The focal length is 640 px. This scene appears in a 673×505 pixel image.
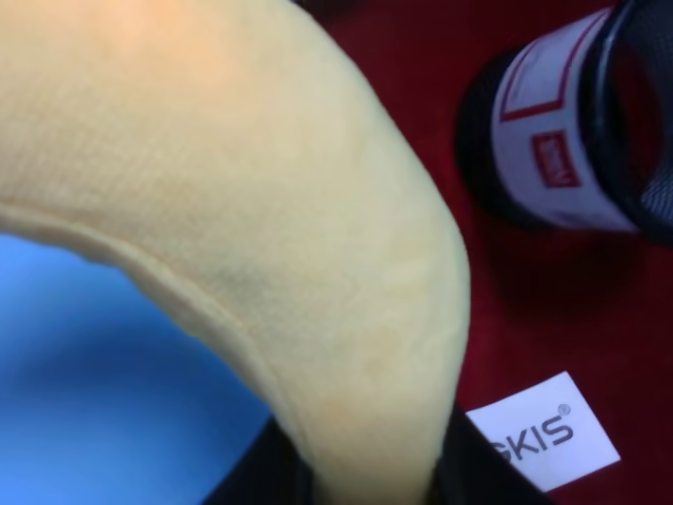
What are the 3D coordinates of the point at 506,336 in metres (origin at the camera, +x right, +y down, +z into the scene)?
(0.075, 0.037, 0.287)

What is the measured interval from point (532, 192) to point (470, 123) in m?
0.043

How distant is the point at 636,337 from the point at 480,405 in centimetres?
8.6

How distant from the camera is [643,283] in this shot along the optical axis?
0.306 m

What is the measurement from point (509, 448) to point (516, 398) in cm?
2.3

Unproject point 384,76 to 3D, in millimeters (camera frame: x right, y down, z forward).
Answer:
(19, -73, 263)

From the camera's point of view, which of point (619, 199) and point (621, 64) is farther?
point (621, 64)

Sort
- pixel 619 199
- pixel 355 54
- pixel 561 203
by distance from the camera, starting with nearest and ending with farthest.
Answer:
pixel 619 199 < pixel 561 203 < pixel 355 54

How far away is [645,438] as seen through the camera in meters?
0.312

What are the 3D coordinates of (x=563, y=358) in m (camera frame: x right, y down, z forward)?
(0.103, 0.048, 0.296)

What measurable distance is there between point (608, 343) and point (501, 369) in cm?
5.7

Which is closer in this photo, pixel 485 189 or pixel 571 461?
pixel 485 189

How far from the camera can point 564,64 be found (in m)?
0.208

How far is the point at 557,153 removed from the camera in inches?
8.37

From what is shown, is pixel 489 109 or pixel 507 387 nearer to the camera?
pixel 489 109

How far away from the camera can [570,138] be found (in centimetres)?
20.3

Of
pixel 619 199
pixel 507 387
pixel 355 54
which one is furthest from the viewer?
pixel 507 387

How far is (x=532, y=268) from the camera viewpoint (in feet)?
0.947

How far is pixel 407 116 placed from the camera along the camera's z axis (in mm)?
267

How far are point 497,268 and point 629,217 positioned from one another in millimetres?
85

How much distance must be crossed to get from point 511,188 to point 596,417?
0.418ft

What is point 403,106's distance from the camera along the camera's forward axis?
0.266 m

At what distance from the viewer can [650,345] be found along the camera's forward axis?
0.309 meters
